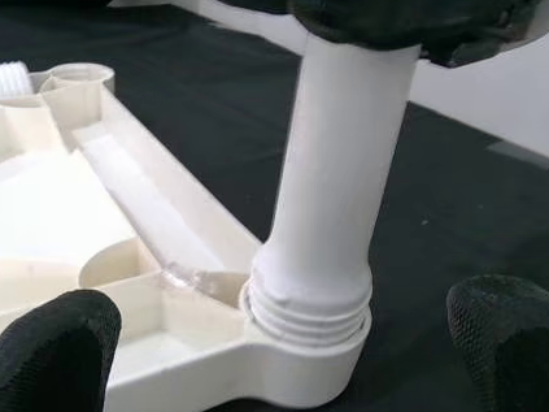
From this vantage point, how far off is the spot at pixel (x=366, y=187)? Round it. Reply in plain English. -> Maybe 8 inches.
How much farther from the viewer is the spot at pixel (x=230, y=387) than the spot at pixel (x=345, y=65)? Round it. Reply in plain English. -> Depth difference is 2 inches.
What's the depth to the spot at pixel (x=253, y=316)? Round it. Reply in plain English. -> Roughly 9 inches from the viewpoint.
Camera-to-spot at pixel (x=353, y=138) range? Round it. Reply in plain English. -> I'd estimate 7 inches.
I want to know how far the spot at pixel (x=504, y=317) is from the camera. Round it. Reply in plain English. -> It's 3 inches away.
